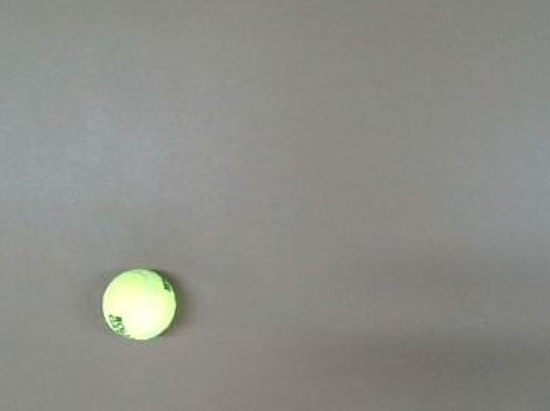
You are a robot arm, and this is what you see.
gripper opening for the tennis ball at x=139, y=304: 6.6 cm
